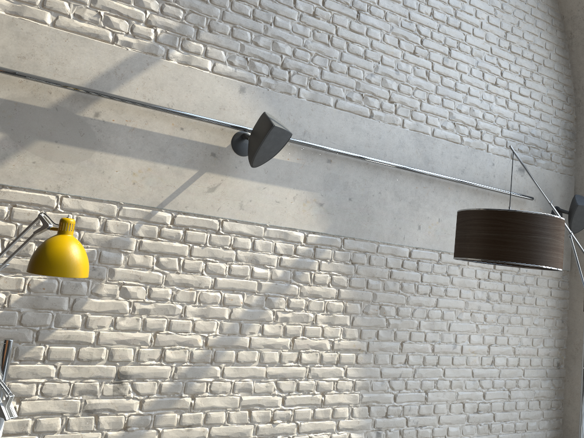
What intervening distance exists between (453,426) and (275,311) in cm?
163

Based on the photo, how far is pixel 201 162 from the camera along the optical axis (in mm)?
2787

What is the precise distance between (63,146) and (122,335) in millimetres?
959

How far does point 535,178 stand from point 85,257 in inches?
139

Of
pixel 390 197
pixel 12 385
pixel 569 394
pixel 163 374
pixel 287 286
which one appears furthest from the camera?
pixel 569 394

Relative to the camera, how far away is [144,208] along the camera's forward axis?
265 cm

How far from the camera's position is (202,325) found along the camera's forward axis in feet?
9.16

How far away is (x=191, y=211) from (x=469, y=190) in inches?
82.0

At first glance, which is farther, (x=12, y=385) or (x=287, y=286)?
(x=287, y=286)

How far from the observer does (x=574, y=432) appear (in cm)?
412

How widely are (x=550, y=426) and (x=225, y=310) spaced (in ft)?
9.59

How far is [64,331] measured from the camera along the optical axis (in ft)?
8.11

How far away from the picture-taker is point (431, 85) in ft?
11.8

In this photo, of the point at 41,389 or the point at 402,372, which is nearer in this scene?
the point at 41,389

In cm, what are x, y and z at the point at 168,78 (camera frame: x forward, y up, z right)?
(270, 74, -65)

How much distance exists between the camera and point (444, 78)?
12.0 feet

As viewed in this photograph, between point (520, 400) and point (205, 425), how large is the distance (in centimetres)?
249

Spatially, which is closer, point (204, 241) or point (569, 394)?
point (204, 241)

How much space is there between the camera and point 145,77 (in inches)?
104

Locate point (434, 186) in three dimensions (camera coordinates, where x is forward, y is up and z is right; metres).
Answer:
(3.59, 0.23, 0.99)

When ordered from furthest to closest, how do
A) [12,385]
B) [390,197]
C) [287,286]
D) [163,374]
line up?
1. [390,197]
2. [287,286]
3. [163,374]
4. [12,385]

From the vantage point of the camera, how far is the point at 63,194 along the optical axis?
2462mm

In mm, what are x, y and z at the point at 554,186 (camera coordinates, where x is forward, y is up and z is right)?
(4216, 266, 2145)
